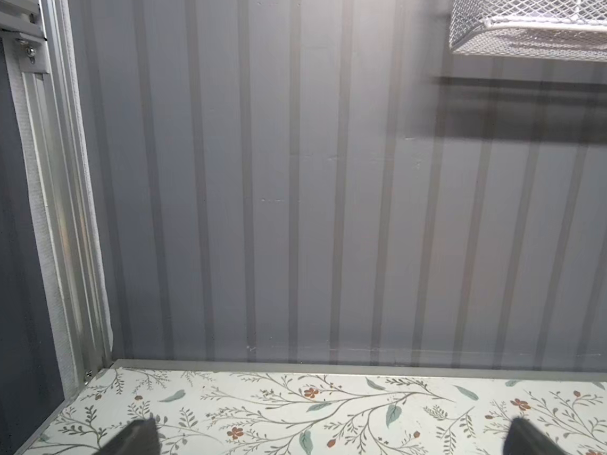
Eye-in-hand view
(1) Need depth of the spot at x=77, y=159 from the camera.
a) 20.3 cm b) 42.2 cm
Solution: b
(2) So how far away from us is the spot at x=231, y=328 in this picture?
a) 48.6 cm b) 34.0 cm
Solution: a
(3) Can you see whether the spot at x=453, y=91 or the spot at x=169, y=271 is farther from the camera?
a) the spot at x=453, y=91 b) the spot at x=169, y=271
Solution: b
